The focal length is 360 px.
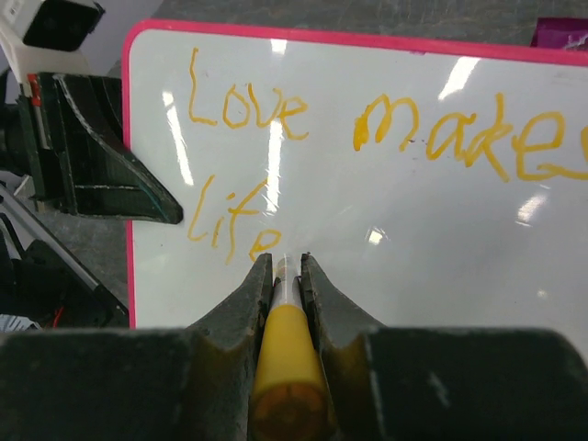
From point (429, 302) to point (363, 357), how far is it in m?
0.175

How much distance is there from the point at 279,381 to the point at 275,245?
0.166m

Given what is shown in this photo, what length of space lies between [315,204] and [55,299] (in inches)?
14.77

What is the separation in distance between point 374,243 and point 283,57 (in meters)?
0.116

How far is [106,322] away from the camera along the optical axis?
0.406 meters

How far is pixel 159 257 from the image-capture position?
27.6 centimetres

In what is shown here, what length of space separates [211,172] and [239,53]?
7.5 centimetres

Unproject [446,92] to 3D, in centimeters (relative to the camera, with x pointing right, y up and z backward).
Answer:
(7.4, 6.2, -17.1)

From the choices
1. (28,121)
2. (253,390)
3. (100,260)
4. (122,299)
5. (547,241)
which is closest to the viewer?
(253,390)

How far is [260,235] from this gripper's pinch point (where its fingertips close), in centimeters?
8.7

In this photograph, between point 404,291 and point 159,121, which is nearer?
point 404,291

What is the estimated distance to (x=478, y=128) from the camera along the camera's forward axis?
6.67 inches

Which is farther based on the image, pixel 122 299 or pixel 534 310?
pixel 122 299

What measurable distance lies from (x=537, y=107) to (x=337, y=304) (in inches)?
5.39

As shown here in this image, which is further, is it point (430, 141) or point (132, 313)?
point (132, 313)

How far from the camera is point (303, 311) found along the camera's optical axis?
0.103m

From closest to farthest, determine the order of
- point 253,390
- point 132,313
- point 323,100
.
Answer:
point 253,390
point 323,100
point 132,313

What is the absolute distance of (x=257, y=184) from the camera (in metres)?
0.226

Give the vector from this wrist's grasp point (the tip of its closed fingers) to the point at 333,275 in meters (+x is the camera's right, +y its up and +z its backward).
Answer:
(0.027, -0.015, -0.070)

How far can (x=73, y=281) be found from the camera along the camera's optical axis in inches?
17.36

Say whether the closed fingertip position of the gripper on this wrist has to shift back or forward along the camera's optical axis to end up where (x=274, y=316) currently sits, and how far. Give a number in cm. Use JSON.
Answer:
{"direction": "back", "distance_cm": 5.3}

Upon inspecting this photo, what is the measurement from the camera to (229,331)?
77mm

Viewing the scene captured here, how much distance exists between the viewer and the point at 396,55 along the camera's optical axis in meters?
0.176

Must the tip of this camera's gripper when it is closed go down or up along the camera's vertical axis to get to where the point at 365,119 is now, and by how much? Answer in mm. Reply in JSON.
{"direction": "up", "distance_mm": 72}

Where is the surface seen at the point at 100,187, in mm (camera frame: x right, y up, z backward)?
(-139, 24, -258)

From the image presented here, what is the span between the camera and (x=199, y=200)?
0.247m

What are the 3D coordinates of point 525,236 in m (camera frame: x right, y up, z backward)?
(0.112, -0.007, -0.171)
